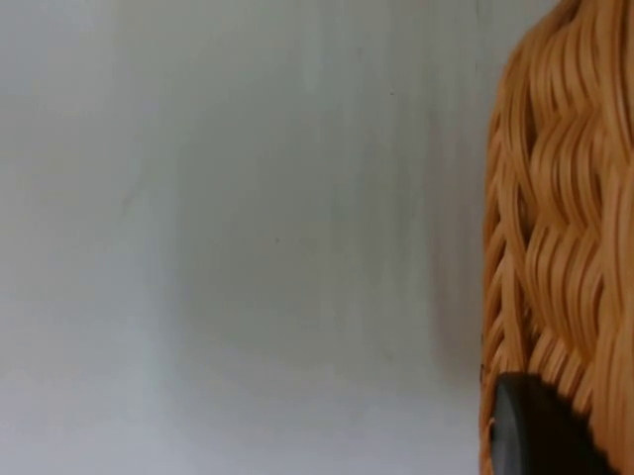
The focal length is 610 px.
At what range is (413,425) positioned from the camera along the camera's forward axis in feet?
0.70

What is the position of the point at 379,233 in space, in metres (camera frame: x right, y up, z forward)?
(0.020, 0.005, 0.202)

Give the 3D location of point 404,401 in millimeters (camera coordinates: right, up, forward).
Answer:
(29, -53, 211)

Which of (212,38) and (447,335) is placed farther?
(447,335)

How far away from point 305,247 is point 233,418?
56mm

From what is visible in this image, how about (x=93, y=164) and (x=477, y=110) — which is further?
(x=477, y=110)

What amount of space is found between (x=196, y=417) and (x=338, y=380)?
4.7 cm

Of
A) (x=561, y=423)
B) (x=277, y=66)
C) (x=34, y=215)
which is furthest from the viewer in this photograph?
(x=277, y=66)

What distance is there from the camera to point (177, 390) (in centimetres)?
17.7

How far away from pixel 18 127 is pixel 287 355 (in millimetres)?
99

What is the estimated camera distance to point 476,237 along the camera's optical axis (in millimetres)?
219

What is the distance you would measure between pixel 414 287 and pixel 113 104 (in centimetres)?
11.2

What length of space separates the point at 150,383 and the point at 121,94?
8.1 cm

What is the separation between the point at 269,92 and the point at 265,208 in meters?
0.04

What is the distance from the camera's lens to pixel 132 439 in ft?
0.57

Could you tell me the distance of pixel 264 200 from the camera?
0.18 meters

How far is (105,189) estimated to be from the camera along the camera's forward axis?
6.55 inches

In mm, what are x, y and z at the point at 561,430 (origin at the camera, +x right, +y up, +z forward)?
(43, -33, 110)

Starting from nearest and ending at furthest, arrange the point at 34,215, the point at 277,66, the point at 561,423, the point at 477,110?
the point at 561,423
the point at 34,215
the point at 277,66
the point at 477,110

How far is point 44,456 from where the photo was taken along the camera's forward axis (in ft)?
0.53

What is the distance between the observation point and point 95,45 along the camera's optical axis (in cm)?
16.4

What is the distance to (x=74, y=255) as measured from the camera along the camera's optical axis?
16.4 cm
